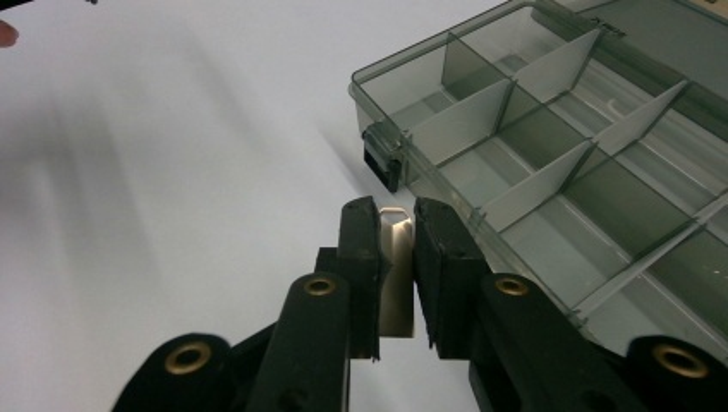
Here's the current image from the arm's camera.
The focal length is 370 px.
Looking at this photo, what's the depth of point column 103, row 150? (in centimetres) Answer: 22.9 centimetres.
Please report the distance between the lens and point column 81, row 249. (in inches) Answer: 7.6 inches.
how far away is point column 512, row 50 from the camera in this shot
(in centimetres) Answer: 24.6 centimetres.
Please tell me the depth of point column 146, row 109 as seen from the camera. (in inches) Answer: 9.7 inches.
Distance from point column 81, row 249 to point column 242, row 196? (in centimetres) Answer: 8.7 centimetres.
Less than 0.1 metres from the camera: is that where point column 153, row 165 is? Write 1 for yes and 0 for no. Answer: 0
